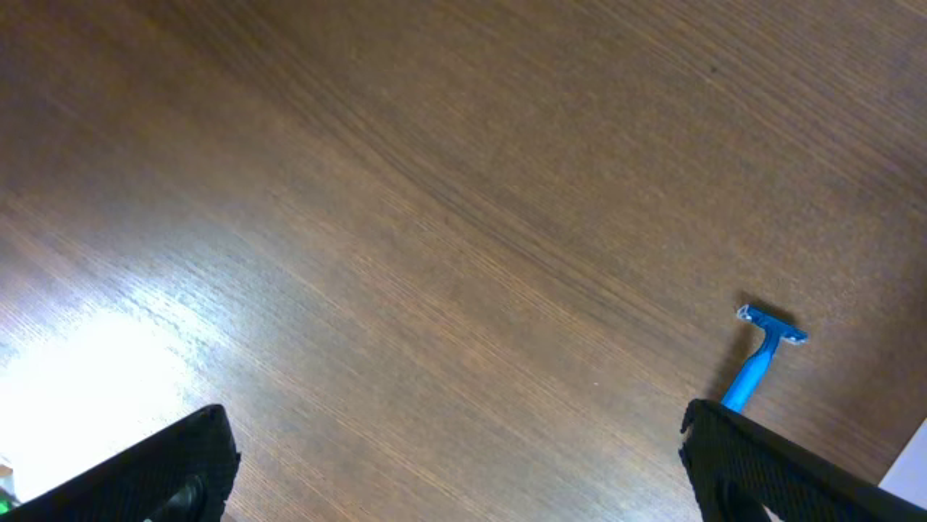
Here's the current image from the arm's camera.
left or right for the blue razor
right
